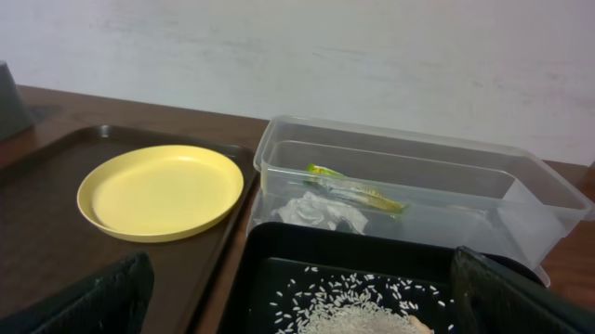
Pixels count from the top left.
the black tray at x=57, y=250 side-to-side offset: Left: 232 millimeters.
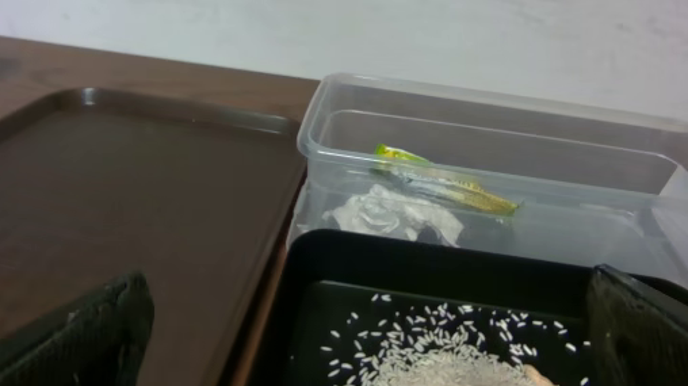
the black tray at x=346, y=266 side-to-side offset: Left: 10 millimeters.
